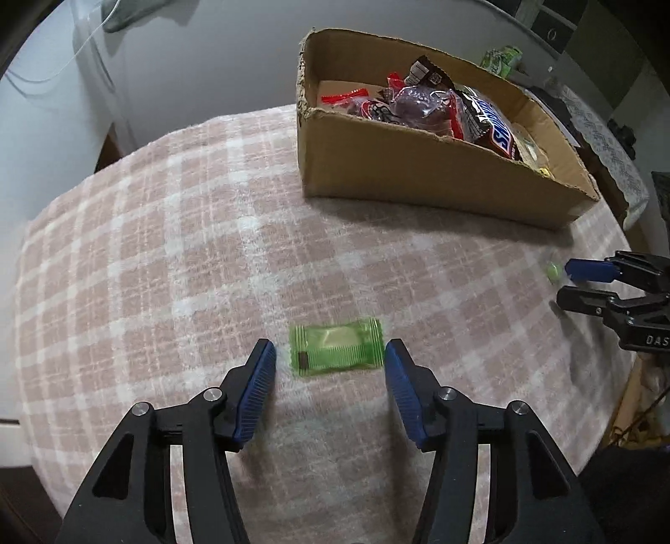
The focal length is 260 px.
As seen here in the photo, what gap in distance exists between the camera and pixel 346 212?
153 mm

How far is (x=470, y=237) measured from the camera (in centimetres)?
15.9

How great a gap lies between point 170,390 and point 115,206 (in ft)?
0.461

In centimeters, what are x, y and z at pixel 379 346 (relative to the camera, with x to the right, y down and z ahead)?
(2.5, 3.5, 12.6)

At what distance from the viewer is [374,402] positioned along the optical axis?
0.116 m

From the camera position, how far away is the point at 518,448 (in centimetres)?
4.6

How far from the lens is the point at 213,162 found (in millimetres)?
158

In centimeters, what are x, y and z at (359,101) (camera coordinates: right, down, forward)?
(2.0, -12.0, 14.5)

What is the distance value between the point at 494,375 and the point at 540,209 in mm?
131

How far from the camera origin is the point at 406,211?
15.9 cm

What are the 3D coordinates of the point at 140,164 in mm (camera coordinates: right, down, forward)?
(-154, -92, 151)

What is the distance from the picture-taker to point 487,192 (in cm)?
13.6

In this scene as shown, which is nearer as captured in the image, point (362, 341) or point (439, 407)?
point (439, 407)

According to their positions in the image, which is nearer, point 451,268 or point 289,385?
point 289,385

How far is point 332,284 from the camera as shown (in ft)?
0.448

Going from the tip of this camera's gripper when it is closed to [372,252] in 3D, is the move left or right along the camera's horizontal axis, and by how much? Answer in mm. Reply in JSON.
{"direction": "right", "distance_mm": 25}

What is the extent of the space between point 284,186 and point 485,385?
17.5 cm

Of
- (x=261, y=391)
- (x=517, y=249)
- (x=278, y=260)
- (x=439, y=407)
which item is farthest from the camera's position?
(x=517, y=249)

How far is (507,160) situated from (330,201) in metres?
0.109

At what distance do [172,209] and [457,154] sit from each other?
172 mm

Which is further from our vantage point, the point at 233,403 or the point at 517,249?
the point at 517,249

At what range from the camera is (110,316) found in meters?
0.114

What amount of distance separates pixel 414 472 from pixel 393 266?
4.62 inches

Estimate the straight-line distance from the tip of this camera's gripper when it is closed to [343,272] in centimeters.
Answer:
4.0

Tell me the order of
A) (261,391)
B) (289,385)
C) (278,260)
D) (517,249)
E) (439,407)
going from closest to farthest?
(439,407) < (261,391) < (289,385) < (278,260) < (517,249)

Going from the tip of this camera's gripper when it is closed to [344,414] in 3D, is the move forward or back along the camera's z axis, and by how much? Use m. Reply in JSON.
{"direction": "back", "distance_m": 0.018}

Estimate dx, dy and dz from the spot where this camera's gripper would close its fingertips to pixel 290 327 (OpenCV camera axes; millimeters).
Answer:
(-19, -10, -4)
